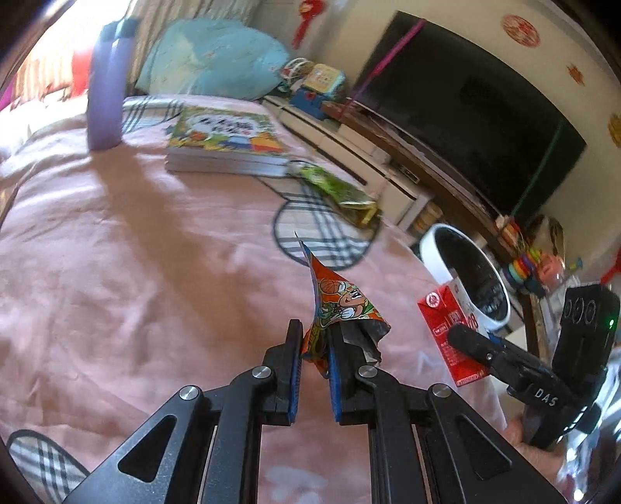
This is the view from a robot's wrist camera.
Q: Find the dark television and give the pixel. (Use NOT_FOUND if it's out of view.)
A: (465, 113)
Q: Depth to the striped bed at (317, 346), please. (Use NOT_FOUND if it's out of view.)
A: NOT_FOUND
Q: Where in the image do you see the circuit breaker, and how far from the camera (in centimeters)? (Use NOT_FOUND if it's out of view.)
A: NOT_FOUND
